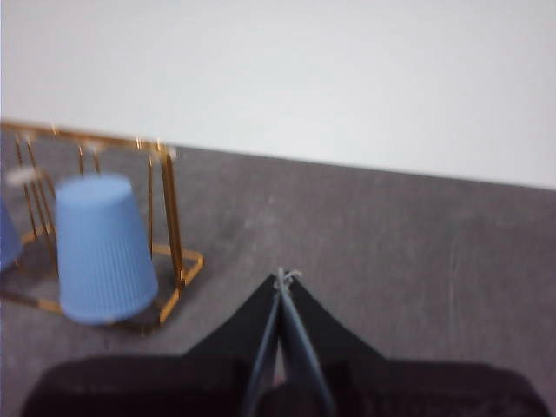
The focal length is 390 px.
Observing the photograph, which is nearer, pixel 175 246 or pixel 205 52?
pixel 175 246

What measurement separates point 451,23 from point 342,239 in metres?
0.408

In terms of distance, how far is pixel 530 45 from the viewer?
63.5 cm

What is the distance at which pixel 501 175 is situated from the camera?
2.424ft

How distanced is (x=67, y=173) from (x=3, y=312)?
0.341m

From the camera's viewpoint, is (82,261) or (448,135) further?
(448,135)

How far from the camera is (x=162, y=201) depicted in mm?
607

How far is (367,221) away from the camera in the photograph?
587 mm

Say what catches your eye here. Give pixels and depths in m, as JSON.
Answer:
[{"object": "rack", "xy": [171, 208], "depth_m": 0.381}, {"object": "cup", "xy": [101, 248], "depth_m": 0.311}]

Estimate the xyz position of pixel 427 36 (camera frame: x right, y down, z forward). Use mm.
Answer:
(239, -287, 658)

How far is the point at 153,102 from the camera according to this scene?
0.798 m

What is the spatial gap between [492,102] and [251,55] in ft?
1.425

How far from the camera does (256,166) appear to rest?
2.449ft

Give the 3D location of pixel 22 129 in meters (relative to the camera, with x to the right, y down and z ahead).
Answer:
(-0.248, -0.073, 0.371)

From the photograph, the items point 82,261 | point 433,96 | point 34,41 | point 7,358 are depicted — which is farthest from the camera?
point 34,41

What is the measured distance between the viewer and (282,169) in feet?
2.431

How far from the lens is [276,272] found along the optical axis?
1.539 ft

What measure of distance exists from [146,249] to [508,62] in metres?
0.643
